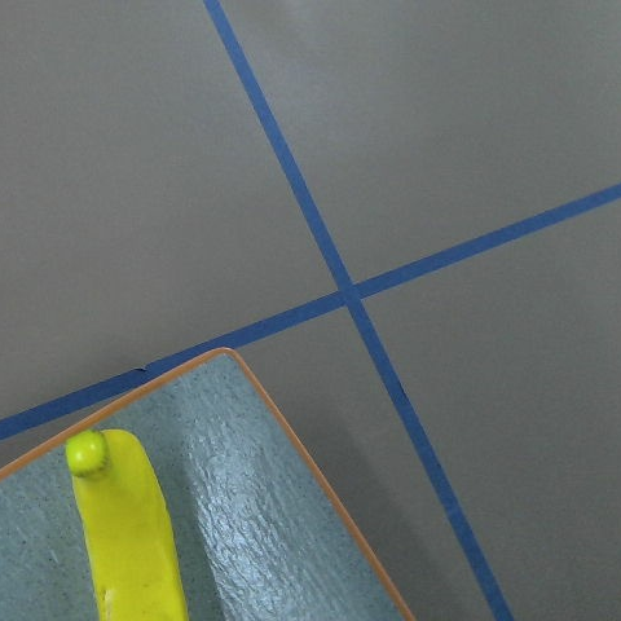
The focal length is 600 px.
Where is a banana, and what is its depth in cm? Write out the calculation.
Position in the image: (127, 524)
Edges: (86, 536), (168, 518)
Size in the image = √((168 - 86)² + (536 - 518)²) = 84 px
True size ≈ 3.2 cm
Depth = focal length · true size / size in the image = 600 · 3.2 / 84 = 22.9 cm
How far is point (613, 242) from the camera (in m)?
0.411
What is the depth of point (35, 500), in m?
0.260
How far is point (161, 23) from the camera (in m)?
0.404
